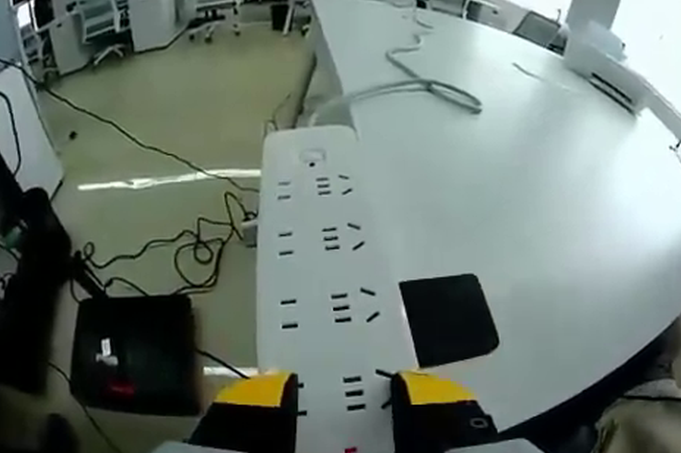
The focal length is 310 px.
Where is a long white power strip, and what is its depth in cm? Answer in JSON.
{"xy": [332, 327], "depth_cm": 13.7}
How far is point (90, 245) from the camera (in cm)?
95.9
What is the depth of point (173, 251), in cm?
100.1
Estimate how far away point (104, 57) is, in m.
2.378
